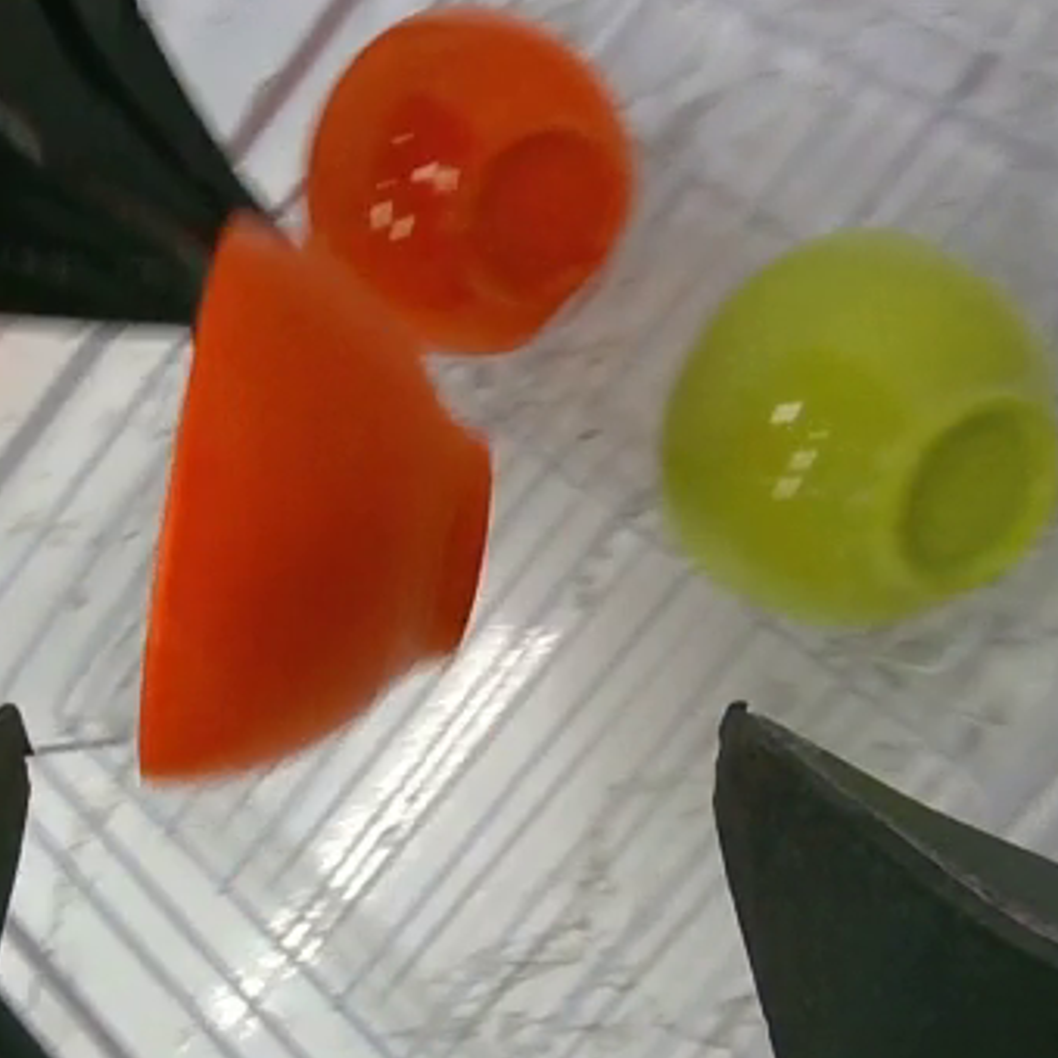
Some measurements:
How wide is the lime-green bowl at (863, 434), for grasping purposes (mm)? Answer: 97 mm
Quick one: depth of the orange bowl at (322, 530) (mm)? Answer: 204 mm
i need the depth for the dish rack
Use mm. Answer: 428 mm
